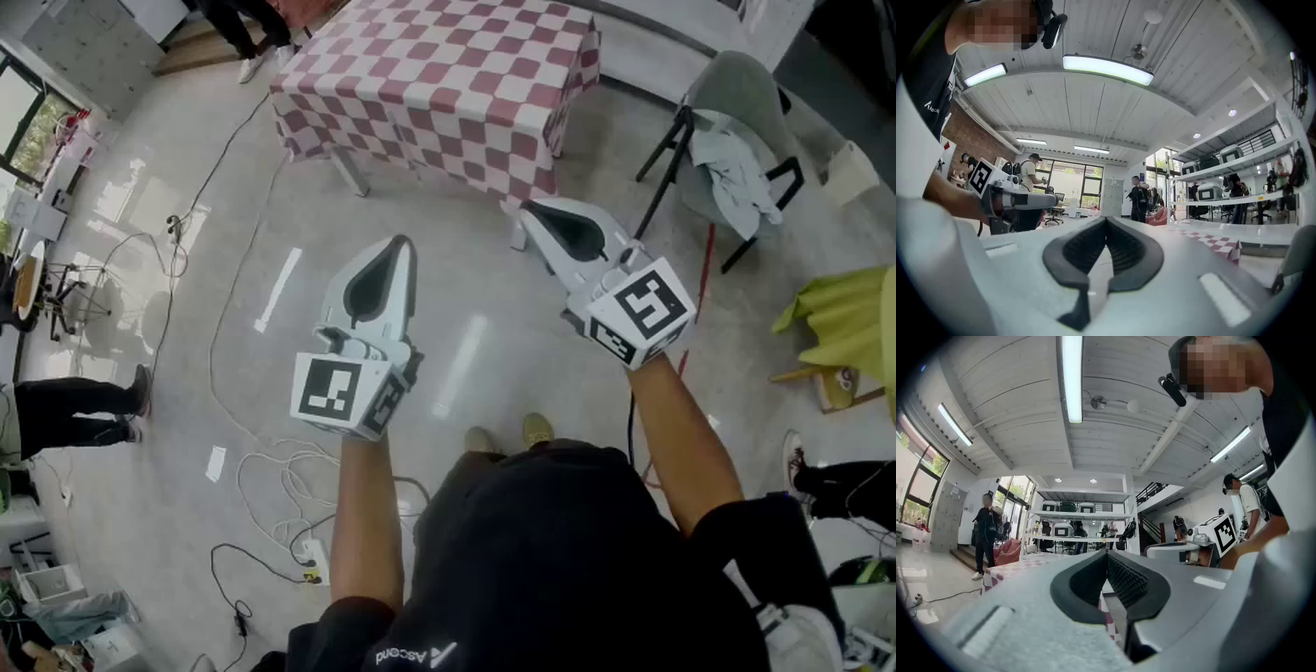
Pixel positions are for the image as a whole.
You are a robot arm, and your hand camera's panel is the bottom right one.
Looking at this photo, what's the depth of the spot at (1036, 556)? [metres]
1.38
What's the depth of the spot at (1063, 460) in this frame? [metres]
2.41
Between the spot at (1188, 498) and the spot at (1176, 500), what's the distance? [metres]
0.67
